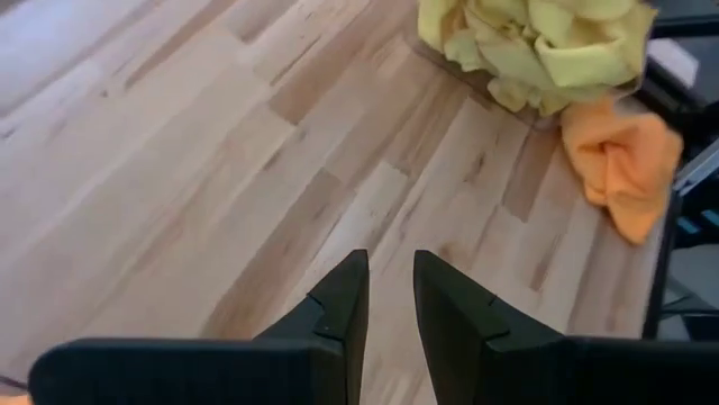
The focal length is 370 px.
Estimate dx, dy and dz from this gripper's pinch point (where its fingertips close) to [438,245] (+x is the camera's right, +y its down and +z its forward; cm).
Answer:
(6.8, 2.2, 26.1)

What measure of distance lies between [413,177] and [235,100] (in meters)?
0.194

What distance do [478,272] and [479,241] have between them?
0.034 m

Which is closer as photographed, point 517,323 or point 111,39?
point 517,323

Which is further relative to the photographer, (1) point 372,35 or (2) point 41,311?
(1) point 372,35

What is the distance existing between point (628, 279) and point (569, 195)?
4.81 inches

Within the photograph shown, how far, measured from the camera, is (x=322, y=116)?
14.74 inches

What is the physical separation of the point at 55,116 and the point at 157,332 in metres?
0.198

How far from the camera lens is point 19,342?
251mm

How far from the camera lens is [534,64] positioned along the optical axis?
39.0 cm

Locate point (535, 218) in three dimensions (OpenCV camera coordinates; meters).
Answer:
(0.200, 0.015, 0.419)

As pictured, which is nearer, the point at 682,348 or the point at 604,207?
the point at 682,348

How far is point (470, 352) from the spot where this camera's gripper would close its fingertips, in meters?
0.045

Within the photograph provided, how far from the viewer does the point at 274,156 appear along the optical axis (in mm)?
346

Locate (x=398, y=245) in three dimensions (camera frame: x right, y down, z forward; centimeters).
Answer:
(3.5, 3.9, 35.8)

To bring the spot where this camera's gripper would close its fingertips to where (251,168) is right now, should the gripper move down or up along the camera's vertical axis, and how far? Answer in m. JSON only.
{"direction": "up", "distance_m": 0.054}

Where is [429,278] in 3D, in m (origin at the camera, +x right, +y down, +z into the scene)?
(0.016, 0.017, 0.086)

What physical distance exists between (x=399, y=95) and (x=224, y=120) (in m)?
0.191

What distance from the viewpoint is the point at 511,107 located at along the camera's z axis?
44.7cm

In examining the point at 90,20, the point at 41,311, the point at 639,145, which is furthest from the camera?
the point at 639,145

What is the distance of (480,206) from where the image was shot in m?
0.400

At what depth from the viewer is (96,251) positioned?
280 millimetres

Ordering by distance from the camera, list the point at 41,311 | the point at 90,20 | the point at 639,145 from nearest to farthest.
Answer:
the point at 41,311
the point at 90,20
the point at 639,145

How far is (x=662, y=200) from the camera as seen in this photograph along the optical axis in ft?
1.459

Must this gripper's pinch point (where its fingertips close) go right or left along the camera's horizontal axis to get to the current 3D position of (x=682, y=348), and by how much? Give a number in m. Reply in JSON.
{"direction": "right", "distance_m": 0.022}

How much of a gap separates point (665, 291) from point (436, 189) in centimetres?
32.5

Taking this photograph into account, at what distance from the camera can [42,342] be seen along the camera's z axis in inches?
10.00
